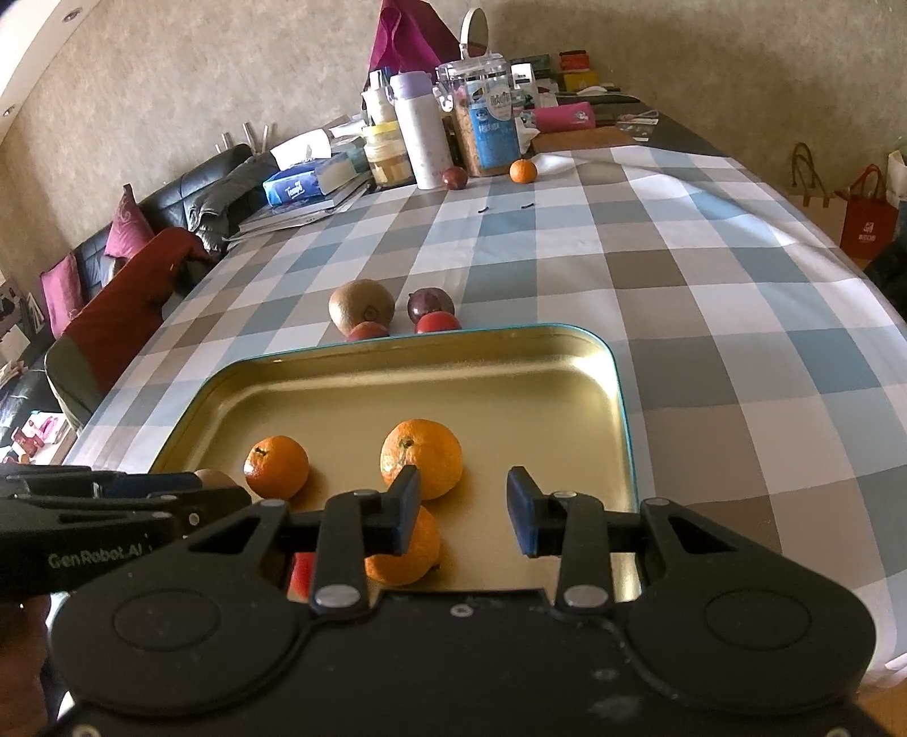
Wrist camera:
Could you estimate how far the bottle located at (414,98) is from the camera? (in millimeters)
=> 529 mm.
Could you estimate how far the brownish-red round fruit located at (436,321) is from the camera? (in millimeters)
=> 297 mm.
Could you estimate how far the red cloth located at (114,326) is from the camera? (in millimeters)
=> 513 mm.
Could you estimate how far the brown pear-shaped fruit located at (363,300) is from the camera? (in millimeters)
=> 326 mm.
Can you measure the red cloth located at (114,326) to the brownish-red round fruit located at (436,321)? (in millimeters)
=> 593 mm.
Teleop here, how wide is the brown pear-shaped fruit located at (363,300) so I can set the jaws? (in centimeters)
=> 5.3 cm.
